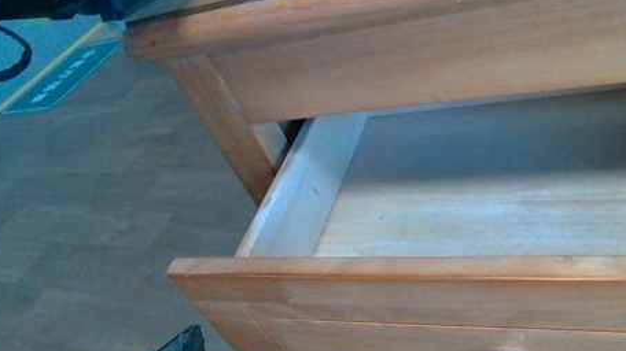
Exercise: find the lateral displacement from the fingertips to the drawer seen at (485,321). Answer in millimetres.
45mm right.

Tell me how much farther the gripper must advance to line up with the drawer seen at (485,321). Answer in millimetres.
Roughly 129mm.

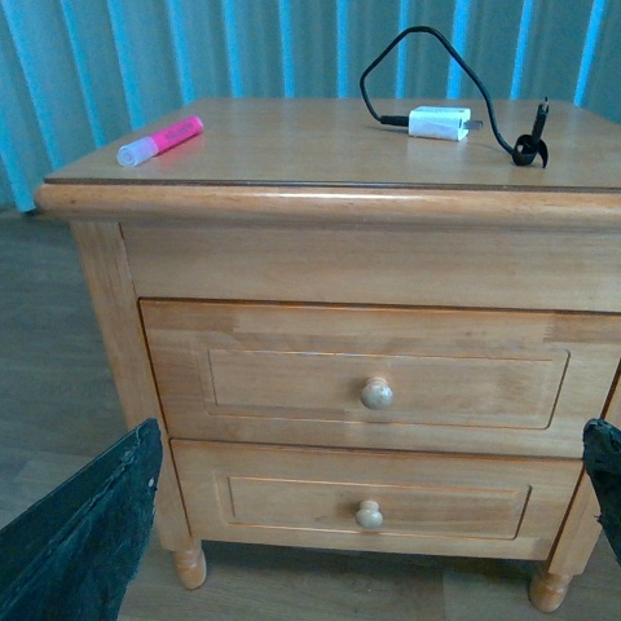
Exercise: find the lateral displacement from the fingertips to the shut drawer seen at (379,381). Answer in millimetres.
37mm right.

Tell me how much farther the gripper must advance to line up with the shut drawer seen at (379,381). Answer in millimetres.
Roughly 250mm.

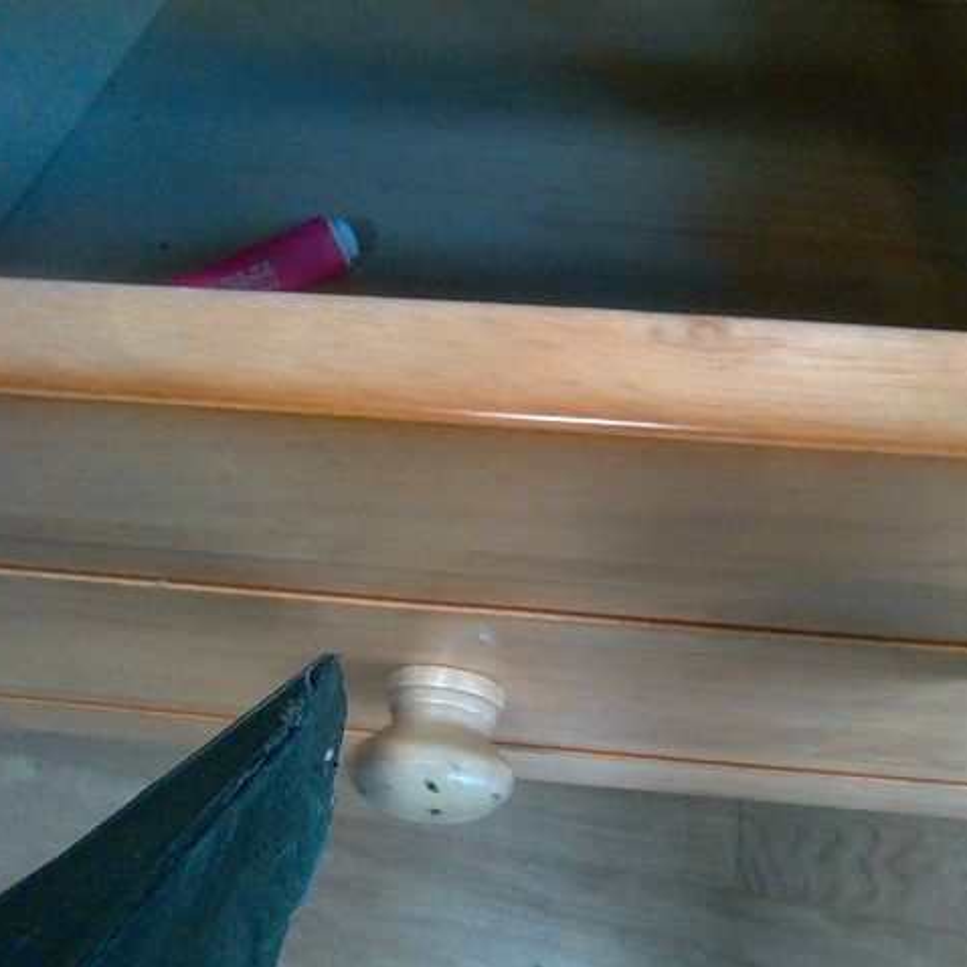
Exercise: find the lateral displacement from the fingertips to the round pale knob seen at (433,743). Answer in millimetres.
28mm left.

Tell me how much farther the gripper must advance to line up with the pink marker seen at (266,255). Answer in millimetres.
Roughly 151mm.

